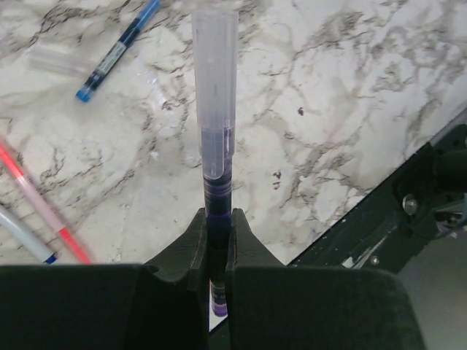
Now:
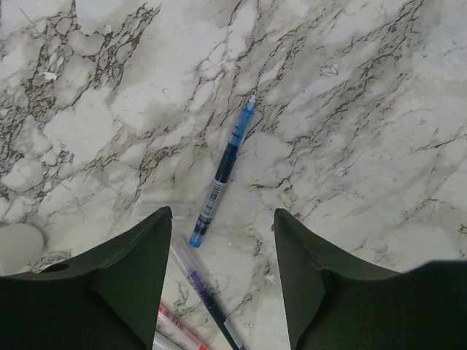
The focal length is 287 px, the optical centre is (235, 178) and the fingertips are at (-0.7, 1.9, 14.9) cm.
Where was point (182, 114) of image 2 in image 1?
out of view
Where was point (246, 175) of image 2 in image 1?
[148, 55]
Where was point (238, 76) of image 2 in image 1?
out of view
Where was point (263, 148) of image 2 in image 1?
[165, 39]
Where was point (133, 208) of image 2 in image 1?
[22, 53]
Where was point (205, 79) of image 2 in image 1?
out of view
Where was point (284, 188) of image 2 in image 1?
[177, 75]
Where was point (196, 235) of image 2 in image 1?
[86, 88]
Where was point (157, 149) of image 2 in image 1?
[70, 6]
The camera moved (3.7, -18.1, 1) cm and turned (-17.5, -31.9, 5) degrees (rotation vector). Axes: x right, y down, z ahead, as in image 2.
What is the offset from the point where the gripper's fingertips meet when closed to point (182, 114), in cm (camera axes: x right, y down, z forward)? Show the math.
Same point in image 1: out of view, so can't triangulate
Estimated depth ≈ 20.0 cm
Right of the camera = (x − centre x) × depth ÷ focal length = (182 − 235) × 20.0 ÷ 287 = -3.7 cm
Down from the camera = (y − centre y) × depth ÷ focal length = (114 − 178) × 20.0 ÷ 287 = -4.5 cm
From the fingertips = (right, down, depth) − fingertips = (-3.7, -4.5, 20.0) − (-0.7, 1.9, 14.9) = (-3.0, -6.4, 5.1) cm
Between the fingers? no
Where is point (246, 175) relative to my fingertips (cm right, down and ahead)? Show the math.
Same point in image 1: (148, 55)
Lens distortion: small
Corrected for the turn = (148, 55) rotated by (17.5, 31.9, -5) degrees = (295, -63)
Parallax in y = -63 − 175 = -238 px
Pixels from centre = -63 − 178 = -241 px
Depth = (focal length × move down − pixels from centre × move ahead) ÷ parallax = (287 × (-18.1) − (-241) × 1) ÷ (-238) = (-5194.7 − (-241)) ÷ (-238) = -4953.7 ÷ (-238) = 20.8 cm
Right of the camera = (x − centre x) × depth ÷ focal length = (246 − 235) × 20.8 ÷ 287 = 0.8 cm
Down from the camera = (y − centre y) × depth ÷ focal length = (175 − 178) × 20.8 ÷ 287 = -0.2 cm
From the fingertips = (right, down, depth) − fingertips = (0.8, -0.2, 20.8) − (-0.7, 1.9, 14.9) = (1.5, -2.1, 5.9) cm
Between the fingers? no
